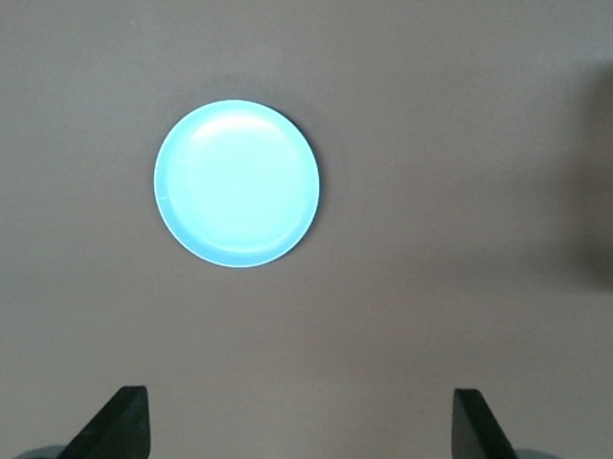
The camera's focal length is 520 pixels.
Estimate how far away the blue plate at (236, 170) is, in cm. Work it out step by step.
True size ≈ 18.5 cm
Edges: (236, 100), (236, 266)
Size in pixels = 266 − 100 = 166 px
Distance from the camera = focal length × true size / size in pixels = 520 × 18.5 / 166 = 58.0 cm
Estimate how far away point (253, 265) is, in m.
0.582
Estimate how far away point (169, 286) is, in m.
0.612
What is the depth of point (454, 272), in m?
0.588
